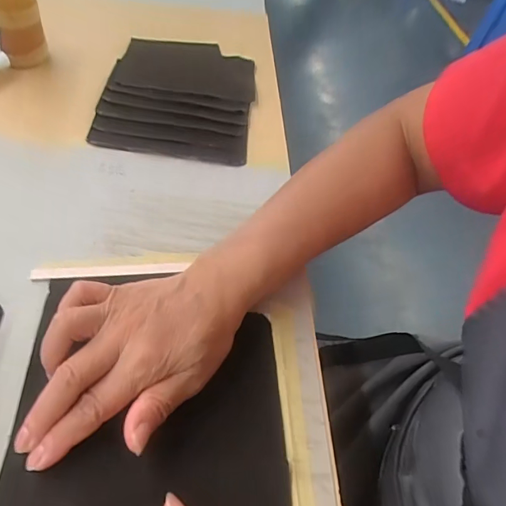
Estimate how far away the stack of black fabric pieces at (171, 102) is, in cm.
54.3
